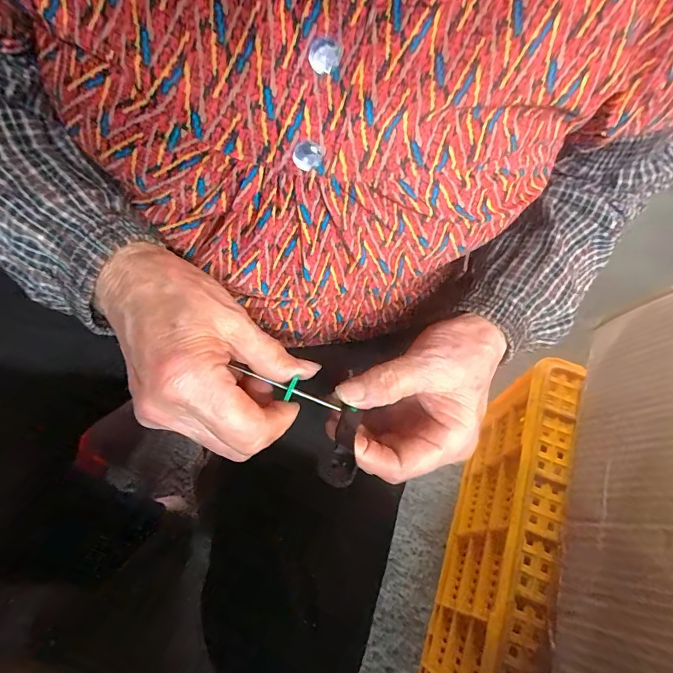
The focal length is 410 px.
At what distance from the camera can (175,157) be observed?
0.194 metres

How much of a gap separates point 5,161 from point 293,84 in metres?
0.149

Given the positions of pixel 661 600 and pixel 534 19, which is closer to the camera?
pixel 534 19

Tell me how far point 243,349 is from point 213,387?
34mm

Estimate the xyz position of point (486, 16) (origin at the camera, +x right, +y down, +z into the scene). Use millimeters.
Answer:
(60, -127, 164)

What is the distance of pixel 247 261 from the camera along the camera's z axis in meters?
0.241

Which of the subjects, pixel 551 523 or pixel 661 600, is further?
pixel 551 523

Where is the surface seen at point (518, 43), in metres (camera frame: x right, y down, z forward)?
(0.073, -0.118, 0.167)

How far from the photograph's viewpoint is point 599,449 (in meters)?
0.368

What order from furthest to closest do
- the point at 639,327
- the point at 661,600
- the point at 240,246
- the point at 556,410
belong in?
1. the point at 556,410
2. the point at 639,327
3. the point at 661,600
4. the point at 240,246

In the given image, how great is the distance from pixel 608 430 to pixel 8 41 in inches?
19.81

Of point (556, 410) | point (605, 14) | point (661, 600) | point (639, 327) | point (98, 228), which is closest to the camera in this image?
point (605, 14)

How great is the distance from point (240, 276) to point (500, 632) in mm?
459

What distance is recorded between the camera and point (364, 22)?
0.539 feet

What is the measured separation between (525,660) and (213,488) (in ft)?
1.772

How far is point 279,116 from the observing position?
0.182 m

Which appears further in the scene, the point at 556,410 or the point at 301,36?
the point at 556,410

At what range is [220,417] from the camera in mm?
175

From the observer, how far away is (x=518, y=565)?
463 millimetres

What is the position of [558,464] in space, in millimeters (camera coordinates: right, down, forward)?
(281, 162, 523)

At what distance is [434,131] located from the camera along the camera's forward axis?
0.195 meters

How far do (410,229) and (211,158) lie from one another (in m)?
0.106

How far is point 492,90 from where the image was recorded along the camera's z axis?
17.9cm
